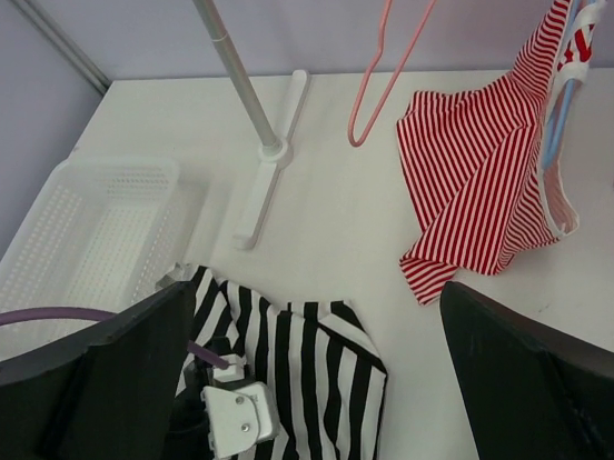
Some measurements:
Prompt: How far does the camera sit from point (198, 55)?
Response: 87.9 centimeters

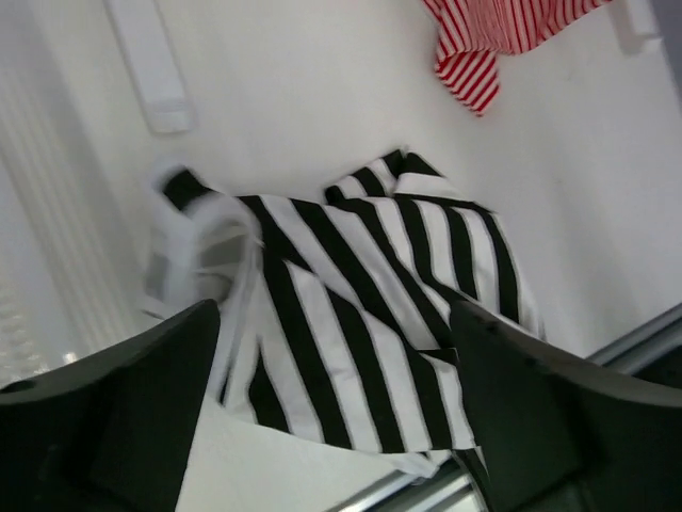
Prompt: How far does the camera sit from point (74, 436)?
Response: 6.9 centimeters

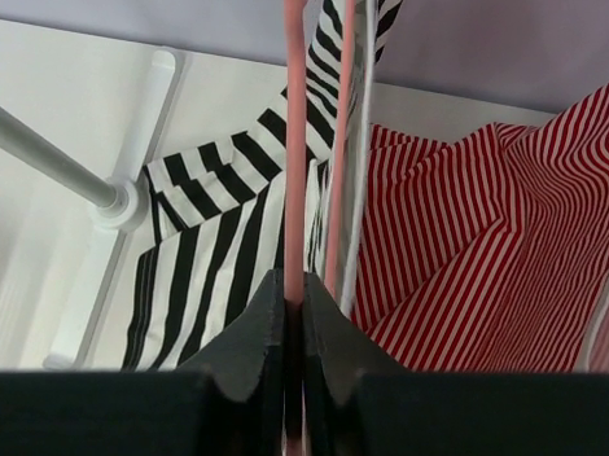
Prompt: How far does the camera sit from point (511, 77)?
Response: 48.5 centimeters

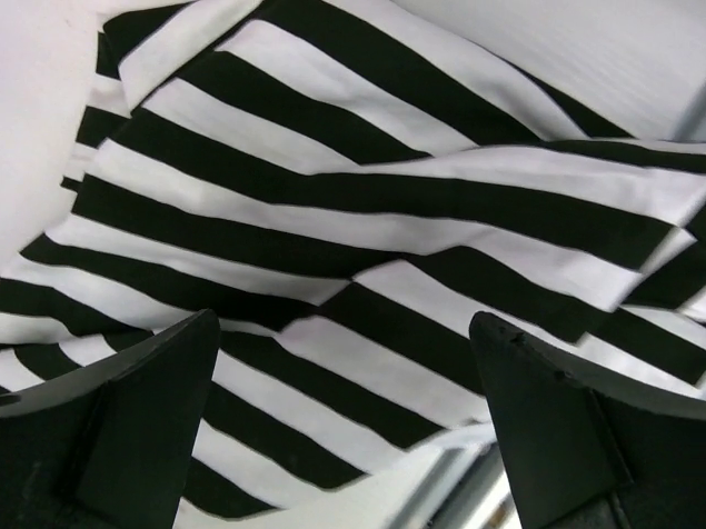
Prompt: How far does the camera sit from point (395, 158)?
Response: 20.4 centimeters

